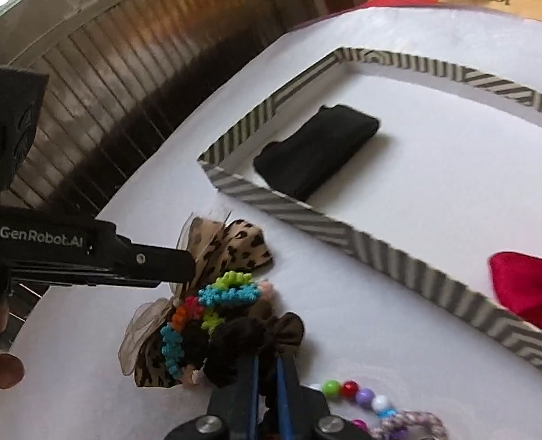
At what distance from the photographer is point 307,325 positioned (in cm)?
17.5

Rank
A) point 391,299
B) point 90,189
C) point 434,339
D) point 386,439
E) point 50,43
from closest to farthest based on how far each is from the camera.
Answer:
point 386,439, point 434,339, point 391,299, point 50,43, point 90,189

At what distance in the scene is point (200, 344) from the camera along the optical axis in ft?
0.518

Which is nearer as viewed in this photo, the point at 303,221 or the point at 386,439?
the point at 386,439

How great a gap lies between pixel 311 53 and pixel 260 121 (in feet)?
0.602

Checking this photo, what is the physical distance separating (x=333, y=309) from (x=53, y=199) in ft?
1.342

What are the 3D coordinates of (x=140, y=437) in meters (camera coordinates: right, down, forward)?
(-0.085, 0.137, 0.158)

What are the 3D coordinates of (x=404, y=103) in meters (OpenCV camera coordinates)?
(0.129, -0.119, 0.280)

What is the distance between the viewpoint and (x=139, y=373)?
0.158m

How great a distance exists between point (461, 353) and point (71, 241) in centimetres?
18.8

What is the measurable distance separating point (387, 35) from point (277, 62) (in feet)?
0.517

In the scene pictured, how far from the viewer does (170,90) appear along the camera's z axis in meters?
0.477

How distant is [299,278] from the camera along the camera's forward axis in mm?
197

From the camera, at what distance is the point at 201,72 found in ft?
1.666

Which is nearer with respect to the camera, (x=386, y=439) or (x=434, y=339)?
(x=386, y=439)

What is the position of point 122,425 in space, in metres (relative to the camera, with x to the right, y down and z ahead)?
(-0.102, 0.135, 0.167)

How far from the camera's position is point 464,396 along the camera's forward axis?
12.0cm

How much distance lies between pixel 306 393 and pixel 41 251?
0.102 m

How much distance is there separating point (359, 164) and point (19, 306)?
0.476 meters

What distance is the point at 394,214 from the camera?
0.671 feet

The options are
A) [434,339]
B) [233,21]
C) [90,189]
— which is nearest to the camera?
[434,339]

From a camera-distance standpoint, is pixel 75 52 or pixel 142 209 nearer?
pixel 142 209

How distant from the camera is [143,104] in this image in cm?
44.8
